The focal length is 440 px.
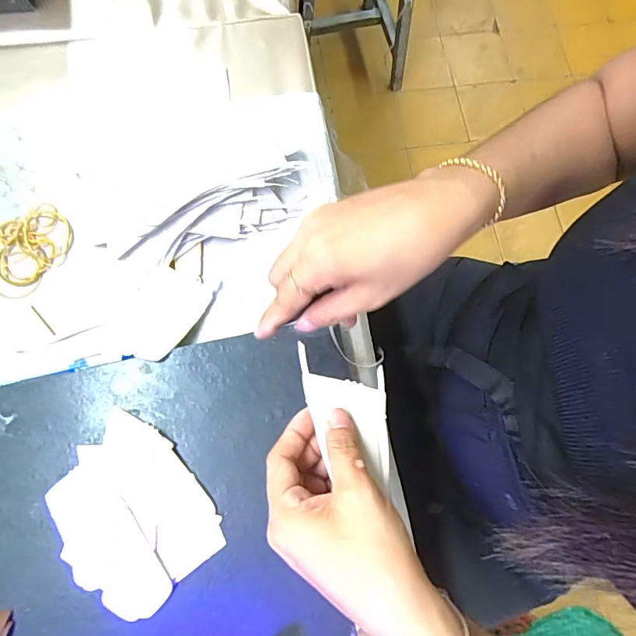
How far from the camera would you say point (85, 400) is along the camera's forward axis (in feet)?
1.135

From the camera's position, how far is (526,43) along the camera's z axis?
1402mm

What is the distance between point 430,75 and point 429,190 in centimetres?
132.9

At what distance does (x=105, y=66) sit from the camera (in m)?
0.451

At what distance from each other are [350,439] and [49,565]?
247mm

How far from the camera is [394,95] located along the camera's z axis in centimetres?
132.3

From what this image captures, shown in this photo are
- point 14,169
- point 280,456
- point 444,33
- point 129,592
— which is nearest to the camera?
point 280,456

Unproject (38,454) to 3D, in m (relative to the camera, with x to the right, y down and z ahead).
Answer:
(-0.215, 0.105, 0.334)

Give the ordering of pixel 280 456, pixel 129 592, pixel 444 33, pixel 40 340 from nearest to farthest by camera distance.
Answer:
pixel 280 456, pixel 129 592, pixel 40 340, pixel 444 33

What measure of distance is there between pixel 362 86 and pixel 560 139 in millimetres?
1165

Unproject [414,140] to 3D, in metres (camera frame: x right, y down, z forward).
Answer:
(0.284, -0.526, 1.289)

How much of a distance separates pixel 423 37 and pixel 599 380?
1477mm

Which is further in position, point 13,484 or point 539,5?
point 539,5

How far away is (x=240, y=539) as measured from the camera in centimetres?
32.9

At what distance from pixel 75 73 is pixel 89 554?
0.451 m

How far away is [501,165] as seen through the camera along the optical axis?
11.02 inches

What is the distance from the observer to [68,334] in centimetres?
37.6

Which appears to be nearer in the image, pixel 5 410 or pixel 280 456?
pixel 280 456

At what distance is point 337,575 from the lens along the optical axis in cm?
21.1

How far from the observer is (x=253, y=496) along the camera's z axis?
34.0cm

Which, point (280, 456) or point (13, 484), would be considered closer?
point (280, 456)

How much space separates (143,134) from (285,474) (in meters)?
0.360

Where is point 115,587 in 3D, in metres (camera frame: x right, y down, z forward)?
(-0.145, 0.193, 0.312)
